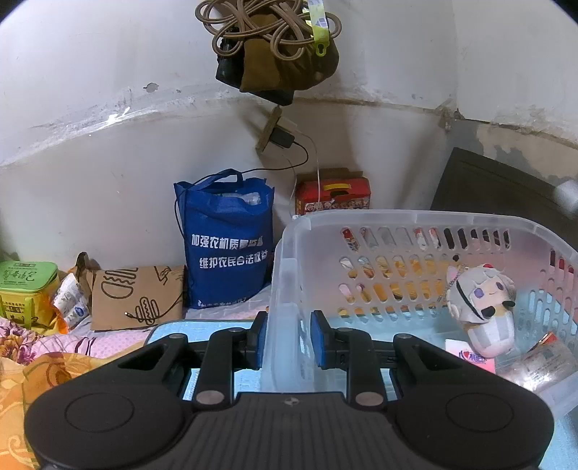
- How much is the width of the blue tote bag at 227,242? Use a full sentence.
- Measured across, the blue tote bag at 227,242 comes to 9.7 inches.
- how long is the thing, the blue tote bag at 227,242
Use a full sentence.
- The true length of the blue tote bag at 227,242, not its pixel size, is 15.1 inches.
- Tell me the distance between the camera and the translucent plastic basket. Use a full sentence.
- Measured from the camera, the translucent plastic basket is 8.5 inches away.
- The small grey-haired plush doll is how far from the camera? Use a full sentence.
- The small grey-haired plush doll has a depth from the camera of 7.2 inches.
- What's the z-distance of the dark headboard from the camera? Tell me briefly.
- The dark headboard is at a depth of 29.9 inches.
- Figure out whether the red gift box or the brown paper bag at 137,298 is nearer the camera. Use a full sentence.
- Comparing the brown paper bag at 137,298 with the red gift box, the nearer to the camera is the brown paper bag.
